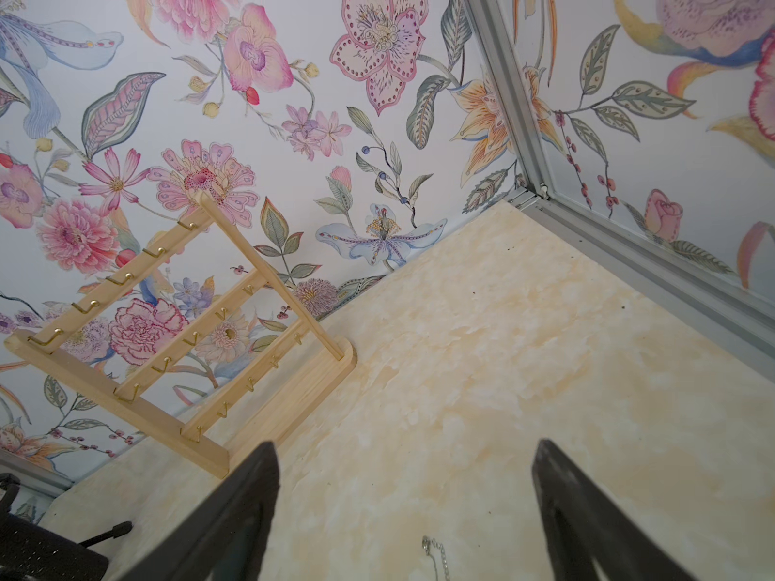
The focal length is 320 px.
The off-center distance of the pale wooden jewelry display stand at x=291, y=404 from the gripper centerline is 16.9 cm left.
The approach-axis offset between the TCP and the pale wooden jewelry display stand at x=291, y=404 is 28.4 cm.
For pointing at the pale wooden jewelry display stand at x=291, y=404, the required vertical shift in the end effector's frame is down.
